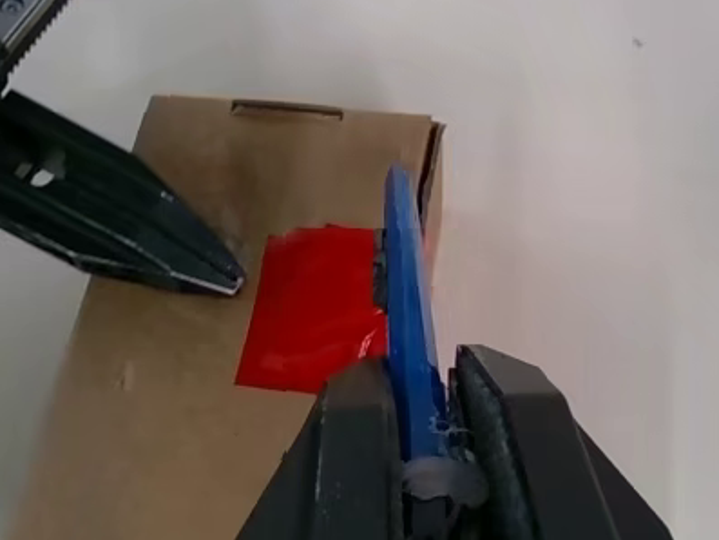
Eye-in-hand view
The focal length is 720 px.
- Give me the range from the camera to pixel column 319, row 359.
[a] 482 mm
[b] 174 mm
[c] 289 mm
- b
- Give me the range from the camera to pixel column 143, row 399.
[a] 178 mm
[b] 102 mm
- a
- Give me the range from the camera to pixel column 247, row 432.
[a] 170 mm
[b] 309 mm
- a
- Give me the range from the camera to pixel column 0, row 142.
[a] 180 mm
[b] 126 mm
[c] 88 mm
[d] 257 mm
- a
